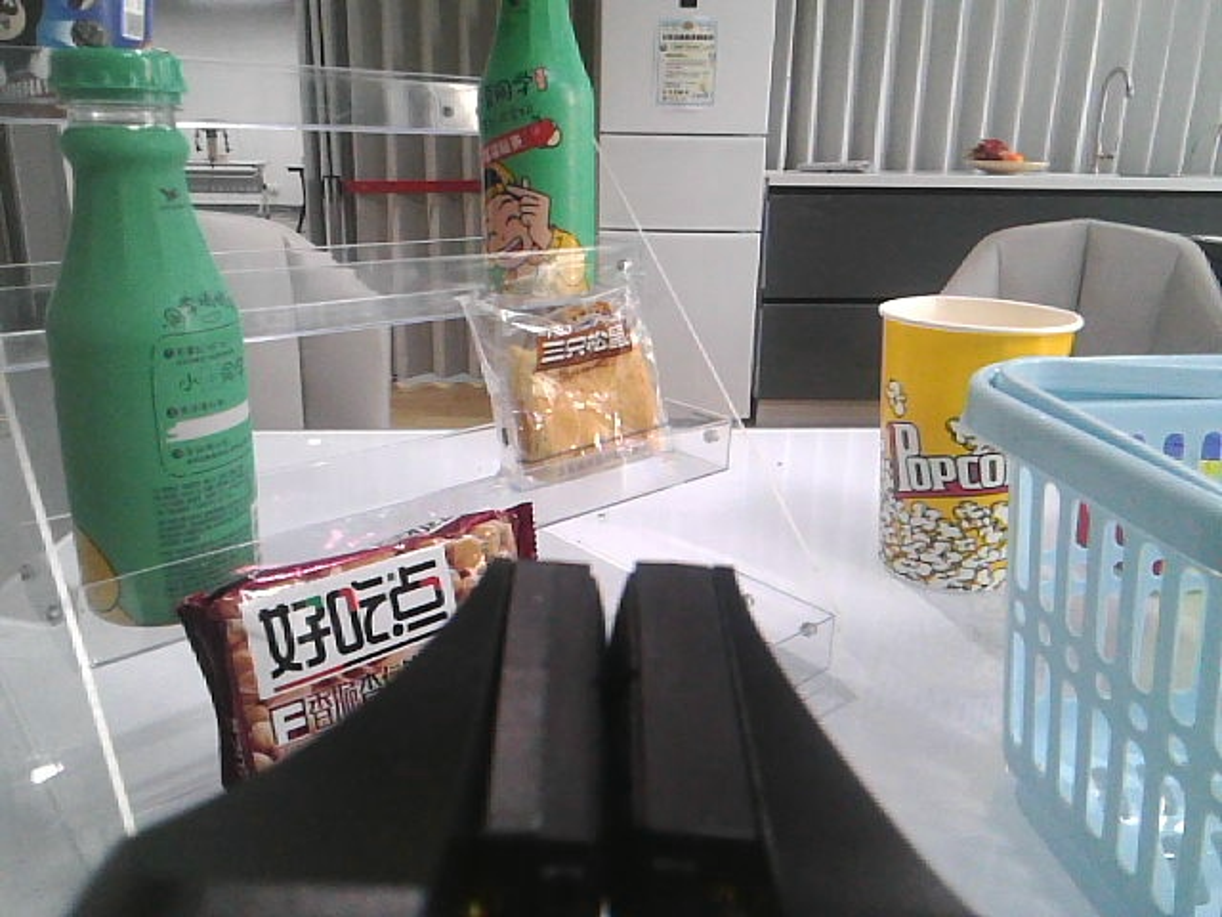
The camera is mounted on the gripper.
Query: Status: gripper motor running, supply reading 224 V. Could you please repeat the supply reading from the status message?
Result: The supply reading is 224 V.
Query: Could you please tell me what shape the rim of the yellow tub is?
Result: The rim of the yellow tub is round.
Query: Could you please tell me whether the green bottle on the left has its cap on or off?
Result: The green bottle on the left has its cap on.
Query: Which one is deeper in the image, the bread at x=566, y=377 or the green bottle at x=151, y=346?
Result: The bread is the farther one.
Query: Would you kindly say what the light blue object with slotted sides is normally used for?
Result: It is a basket, normally used for holding and carrying things.
